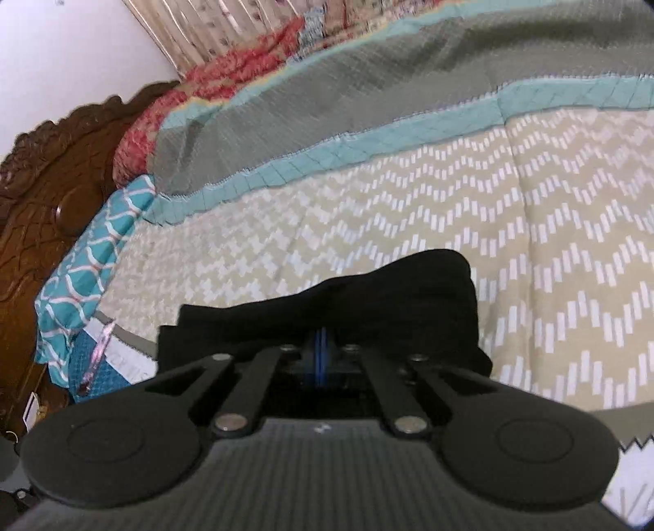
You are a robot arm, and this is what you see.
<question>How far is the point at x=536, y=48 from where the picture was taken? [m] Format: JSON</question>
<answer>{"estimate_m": 0.295}</answer>
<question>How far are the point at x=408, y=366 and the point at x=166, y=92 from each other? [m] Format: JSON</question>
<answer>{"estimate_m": 1.540}</answer>
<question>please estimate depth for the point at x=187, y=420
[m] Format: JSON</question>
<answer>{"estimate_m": 0.054}</answer>
